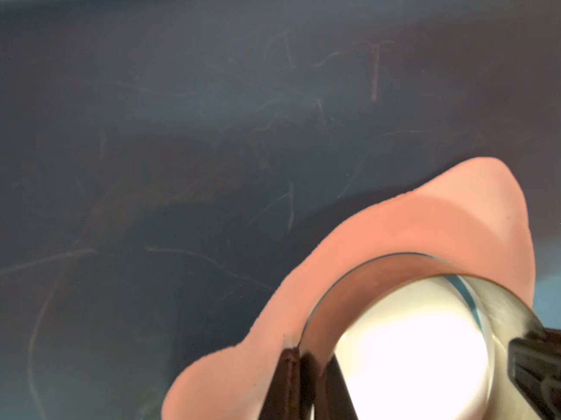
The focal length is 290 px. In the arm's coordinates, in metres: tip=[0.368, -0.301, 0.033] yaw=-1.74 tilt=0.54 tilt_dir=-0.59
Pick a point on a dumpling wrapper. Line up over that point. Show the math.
Dumpling wrapper: at (461, 219)
Spot straight below the gripper: (300, 343)
Gap right in the image ≈ 0.065 m
Gap up in the image ≈ 0.043 m
Image right, in the arm's axes = (cos(yaw), sin(yaw)) = (cos(-1.74), sin(-1.74)) = (-0.168, -0.986)
Image up, in the arm's axes = (-sin(yaw), cos(yaw)) = (0.986, -0.168)
Move = gap right * image right + gap up * image up = 0.065 * (-0.168, -0.986) + 0.043 * (0.986, -0.168) = (0.031, -0.071) m
Goal = tip + move = (0.368, -0.301) + (0.031, -0.071) = (0.399, -0.372) m
Distance to move = sqrt(0.031^2 + (-0.071)^2) = 0.077 m
Lined up to begin with (within 0.02 m)? 0.077 >= 0.02, so no
